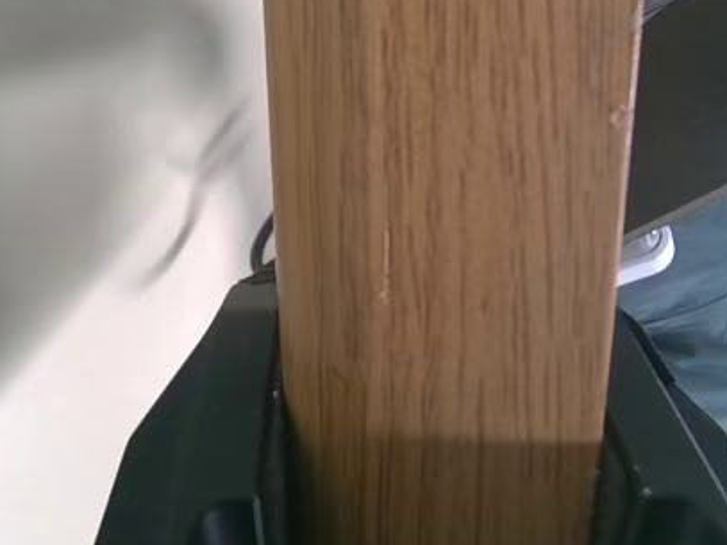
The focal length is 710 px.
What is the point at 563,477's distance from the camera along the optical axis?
0.06 meters

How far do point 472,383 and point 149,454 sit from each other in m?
0.03

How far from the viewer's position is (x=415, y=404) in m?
0.06

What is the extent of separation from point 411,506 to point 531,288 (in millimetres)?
22

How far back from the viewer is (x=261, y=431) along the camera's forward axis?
0.203 feet

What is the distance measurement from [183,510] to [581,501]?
0.114 ft

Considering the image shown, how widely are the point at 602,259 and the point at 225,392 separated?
3.5 centimetres

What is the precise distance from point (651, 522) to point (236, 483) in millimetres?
34

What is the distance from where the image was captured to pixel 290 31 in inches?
2.27

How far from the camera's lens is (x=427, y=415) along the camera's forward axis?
61 mm

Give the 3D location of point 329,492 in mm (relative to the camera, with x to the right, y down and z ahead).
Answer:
(-3, 20, 65)

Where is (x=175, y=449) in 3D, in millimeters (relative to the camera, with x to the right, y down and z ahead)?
(-16, 15, 61)

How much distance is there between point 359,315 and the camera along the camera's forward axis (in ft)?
0.19

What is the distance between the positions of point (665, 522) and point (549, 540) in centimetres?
1.1

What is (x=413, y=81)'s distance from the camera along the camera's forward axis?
5.5 cm

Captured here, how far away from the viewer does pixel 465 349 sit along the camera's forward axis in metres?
0.06

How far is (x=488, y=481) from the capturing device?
0.208 feet

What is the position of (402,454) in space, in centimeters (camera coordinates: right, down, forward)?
(0.3, 1.6, 6.3)
